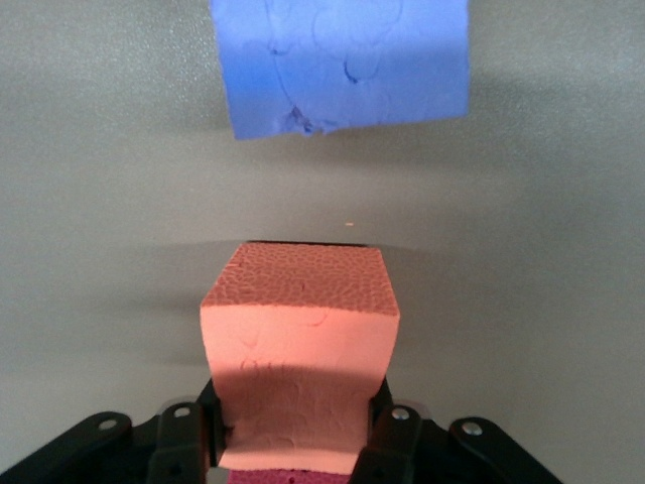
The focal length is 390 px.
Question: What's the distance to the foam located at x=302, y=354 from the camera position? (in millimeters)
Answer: 119 mm

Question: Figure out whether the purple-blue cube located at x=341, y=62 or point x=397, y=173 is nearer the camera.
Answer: the purple-blue cube located at x=341, y=62

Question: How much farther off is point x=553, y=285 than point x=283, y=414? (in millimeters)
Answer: 58 mm

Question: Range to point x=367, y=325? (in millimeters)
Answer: 116 mm

